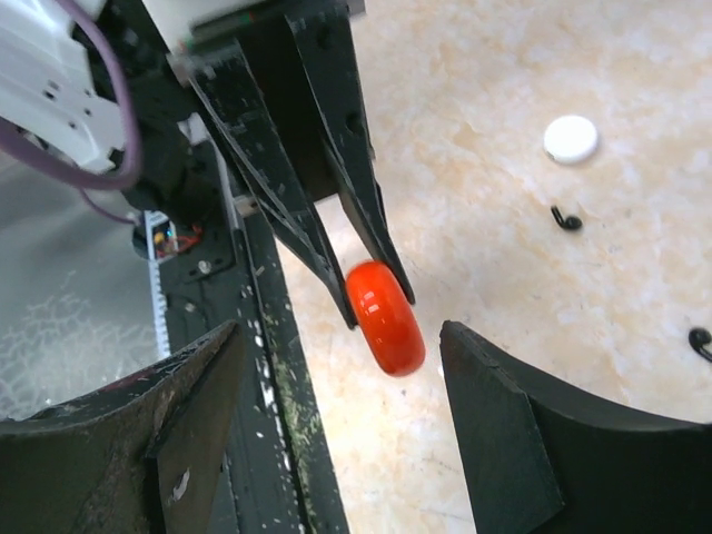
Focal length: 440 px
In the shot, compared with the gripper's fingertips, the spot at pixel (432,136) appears higher.
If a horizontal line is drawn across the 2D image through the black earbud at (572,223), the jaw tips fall below it.
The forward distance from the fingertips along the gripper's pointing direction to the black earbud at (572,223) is 21.1 centimetres.
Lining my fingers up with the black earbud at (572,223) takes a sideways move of 20.5 centimetres to the right.
